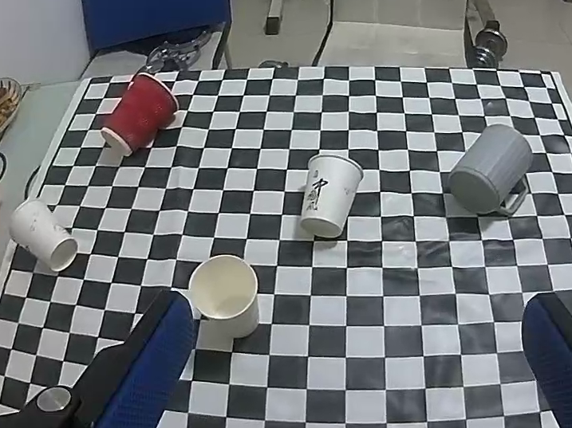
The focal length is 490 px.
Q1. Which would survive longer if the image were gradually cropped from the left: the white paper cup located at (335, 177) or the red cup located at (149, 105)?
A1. the white paper cup

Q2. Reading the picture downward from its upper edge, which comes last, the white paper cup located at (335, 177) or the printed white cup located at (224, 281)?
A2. the printed white cup

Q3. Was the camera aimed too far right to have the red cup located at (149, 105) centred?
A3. yes

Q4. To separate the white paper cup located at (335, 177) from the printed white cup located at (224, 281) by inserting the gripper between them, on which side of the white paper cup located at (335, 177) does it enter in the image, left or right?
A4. left

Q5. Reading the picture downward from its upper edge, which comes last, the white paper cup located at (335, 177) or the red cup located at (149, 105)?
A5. the white paper cup

